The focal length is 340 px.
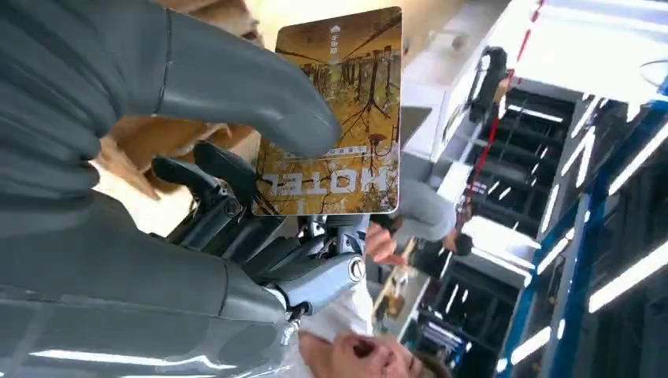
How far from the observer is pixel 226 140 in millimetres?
376
